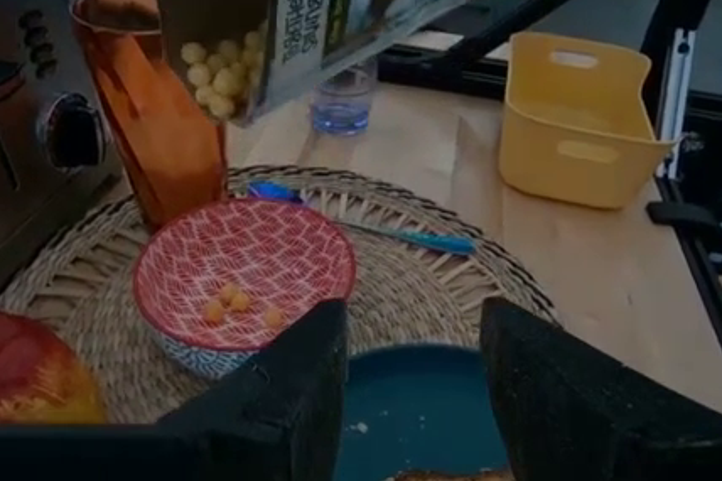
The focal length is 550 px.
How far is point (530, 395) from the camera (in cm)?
8.3
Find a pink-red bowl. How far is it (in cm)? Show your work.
Location: (245, 269)
Edge pixels: (153, 326), (326, 219)
Apparent size = √((326 - 153)² + (326 - 219)²) = 203 px
True size ≈ 11.8 cm
Depth = focal length × true size / apparent size = 550 × 11.8 / 203 = 32.0 cm
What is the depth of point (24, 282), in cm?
35.3
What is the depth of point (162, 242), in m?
0.315
